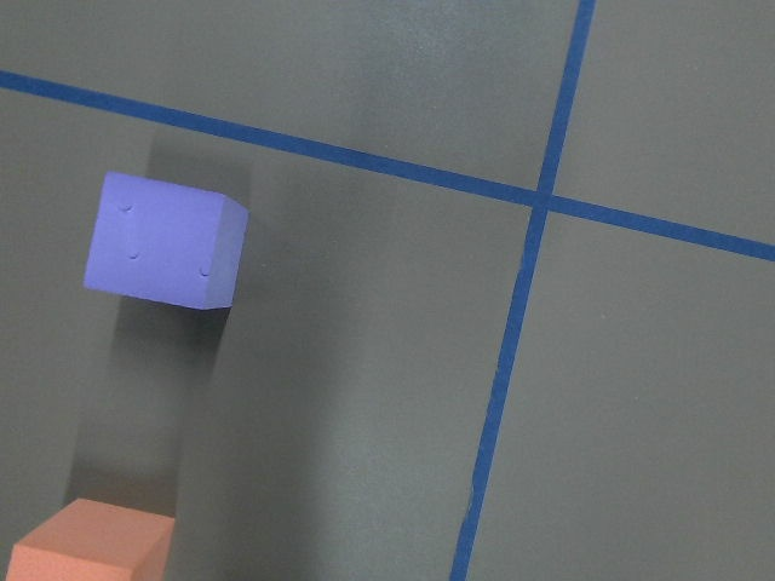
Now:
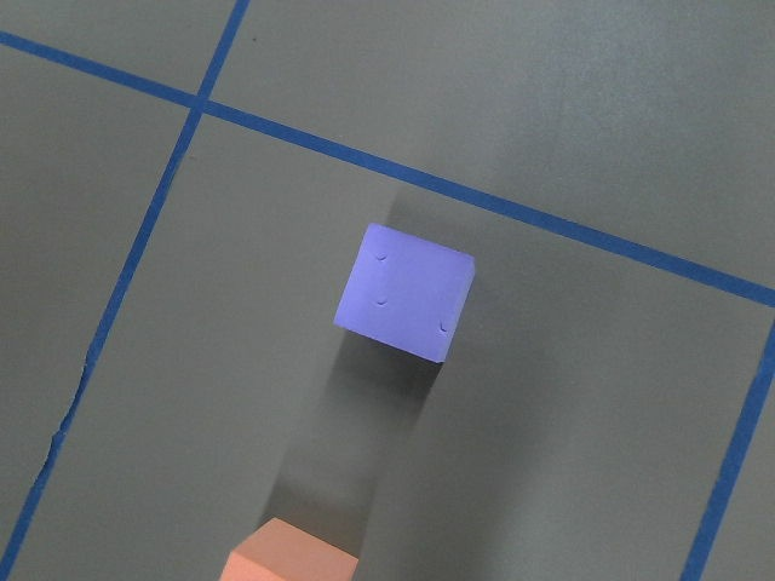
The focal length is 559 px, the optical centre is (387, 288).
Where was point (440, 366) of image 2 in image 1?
[224, 312]
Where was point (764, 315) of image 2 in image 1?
[521, 214]
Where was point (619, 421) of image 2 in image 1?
[406, 335]
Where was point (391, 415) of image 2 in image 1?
[185, 370]
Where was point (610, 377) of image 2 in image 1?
[393, 294]
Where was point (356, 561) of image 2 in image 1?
[172, 520]
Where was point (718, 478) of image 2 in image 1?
[498, 370]
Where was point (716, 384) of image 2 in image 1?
[486, 285]
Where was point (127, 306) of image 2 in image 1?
out of view
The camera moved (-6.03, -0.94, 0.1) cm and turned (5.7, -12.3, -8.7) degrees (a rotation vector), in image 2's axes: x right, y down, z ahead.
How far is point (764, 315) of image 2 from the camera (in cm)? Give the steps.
In image 1: (521, 214)
Lens distortion: small
Without the rotation = (521, 214) rotated by (-5.7, 12.3, 8.7) degrees = (662, 299)
Parallax in x = 662 − 764 = -102 px
Pixels from centre = 662 − 387 = 275 px
Depth = (focal length × move right − pixels from centre × move ahead) / parallax = (559 × (-6.03) − 275 × 0.1) / (-102) = (-3370.77 − 27.5) / (-102) = -3398.27 / (-102) = 33.3 cm
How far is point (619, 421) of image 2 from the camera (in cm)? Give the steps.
In image 1: (406, 335)
Lens distortion: small
Without the rotation = (406, 335) rotated by (-5.7, 12.3, 8.7) degrees = (518, 406)
Parallax in x = 518 − 619 = -101 px
Pixels from centre = 518 − 387 = 131 px
Depth = (focal length × move right − pixels from centre × move ahead) / parallax = (559 × (-6.03) − 131 × 0.1) / (-101) = (-3370.77 − 13.1) / (-101) = -3383.87 / (-101) = 33.5 cm
